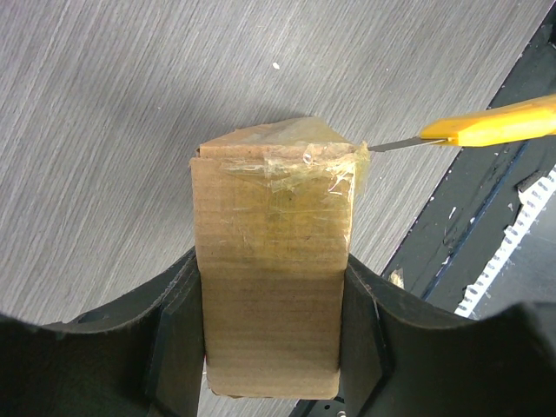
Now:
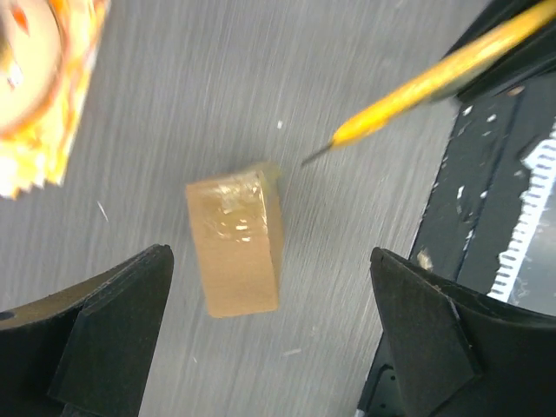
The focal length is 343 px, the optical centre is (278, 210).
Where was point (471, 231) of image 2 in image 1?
[448, 257]
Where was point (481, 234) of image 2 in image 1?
[457, 262]
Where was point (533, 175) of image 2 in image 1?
[521, 211]
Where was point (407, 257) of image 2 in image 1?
[378, 273]
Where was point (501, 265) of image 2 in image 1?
[464, 298]
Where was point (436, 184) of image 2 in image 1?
[432, 198]
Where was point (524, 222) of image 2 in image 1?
[497, 258]
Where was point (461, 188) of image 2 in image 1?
[454, 208]
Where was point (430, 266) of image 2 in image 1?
[401, 287]
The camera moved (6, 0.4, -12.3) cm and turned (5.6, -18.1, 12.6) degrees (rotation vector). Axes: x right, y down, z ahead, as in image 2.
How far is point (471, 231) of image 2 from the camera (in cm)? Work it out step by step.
In image 1: (448, 257)
Lens distortion: small
Corrected for the turn = (448, 257) rotated by (-5.6, 18.1, -12.6) degrees = (631, 245)
Disparity in x = 631 − 471 = 160 px
Pixels from centre = 631 − 278 = 353 px
Depth = (focal length × move right − pixels from centre × move ahead) / disparity = (343 × 6 − 353 × (-12.3)) / 160 = (2058 − (-4341.9)) / 160 = 6399.9 / 160 = 40.0 cm
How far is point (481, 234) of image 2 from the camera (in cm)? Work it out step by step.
In image 1: (457, 262)
Lens distortion: small
Corrected for the turn = (457, 262) rotated by (-5.6, 18.1, -12.6) degrees = (648, 249)
Disparity in x = 648 − 481 = 167 px
Pixels from centre = 648 − 278 = 370 px
Depth = (focal length × move right − pixels from centre × move ahead) / disparity = (343 × 6 − 370 × (-12.3)) / 167 = (2058 − (-4551)) / 167 = 6609 / 167 = 39.6 cm
